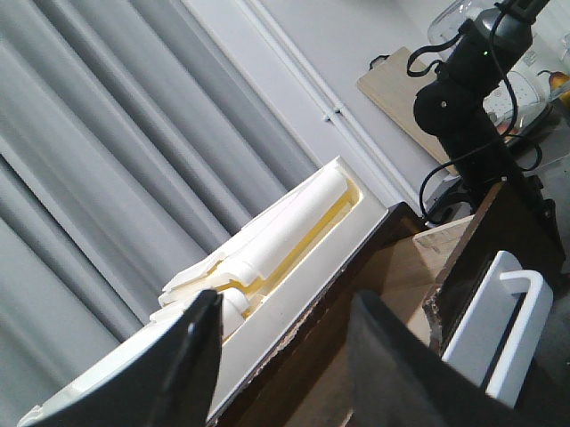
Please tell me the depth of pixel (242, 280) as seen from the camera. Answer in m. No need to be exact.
0.33 m.
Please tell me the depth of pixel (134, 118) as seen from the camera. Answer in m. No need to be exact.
0.93 m.
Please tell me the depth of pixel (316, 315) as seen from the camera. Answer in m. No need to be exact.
0.33 m.
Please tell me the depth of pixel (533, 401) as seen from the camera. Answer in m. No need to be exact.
0.39 m.
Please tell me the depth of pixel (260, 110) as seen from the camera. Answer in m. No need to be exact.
1.07 m.
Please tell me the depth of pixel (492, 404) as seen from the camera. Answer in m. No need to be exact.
0.07 m.
